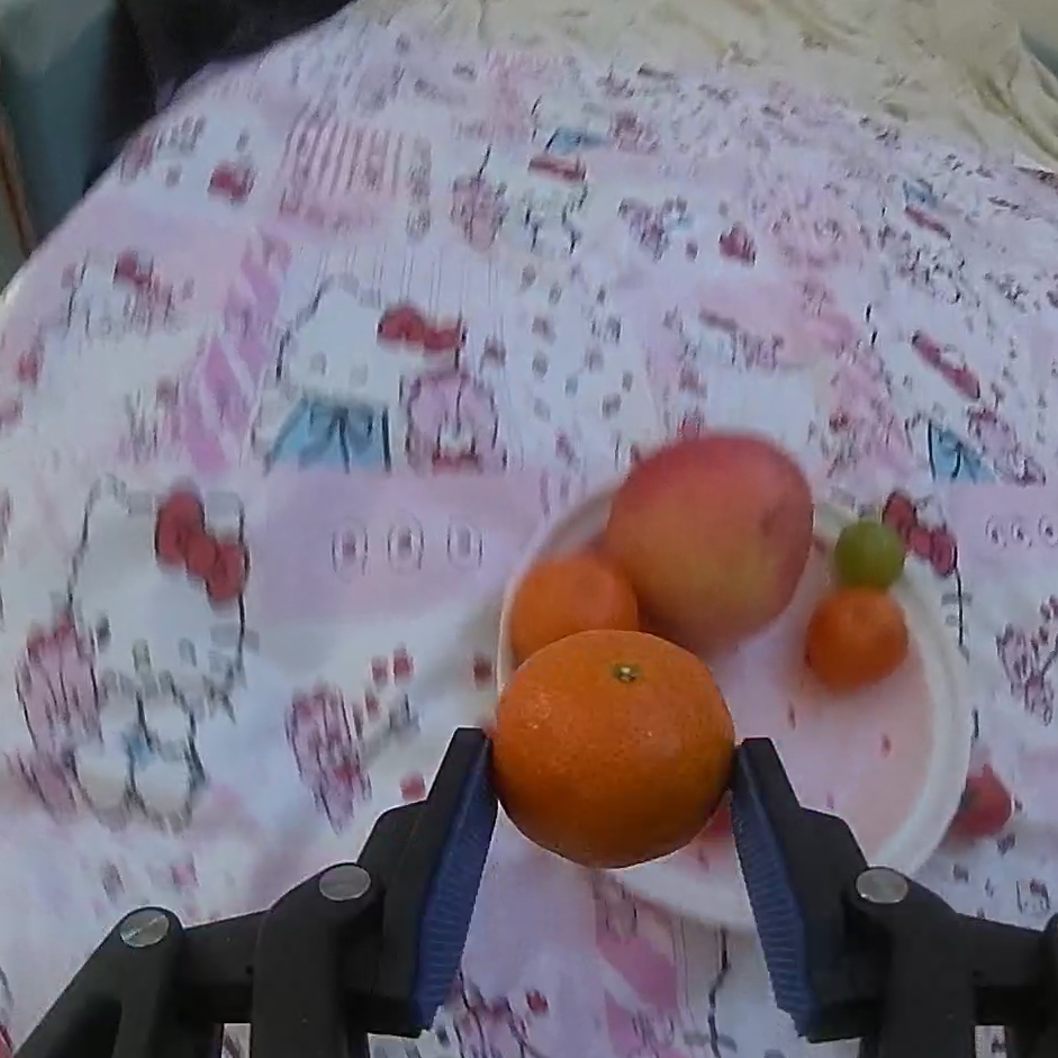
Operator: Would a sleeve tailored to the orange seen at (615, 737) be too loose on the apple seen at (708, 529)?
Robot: no
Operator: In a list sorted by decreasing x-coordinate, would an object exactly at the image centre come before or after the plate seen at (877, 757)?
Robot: after
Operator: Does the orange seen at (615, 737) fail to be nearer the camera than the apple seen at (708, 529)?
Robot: no
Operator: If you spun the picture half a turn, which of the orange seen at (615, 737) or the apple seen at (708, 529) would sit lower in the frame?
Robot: the apple
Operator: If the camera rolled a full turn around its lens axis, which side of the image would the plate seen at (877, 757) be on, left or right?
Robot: right
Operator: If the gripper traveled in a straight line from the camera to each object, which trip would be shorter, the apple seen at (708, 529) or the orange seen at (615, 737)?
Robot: the orange
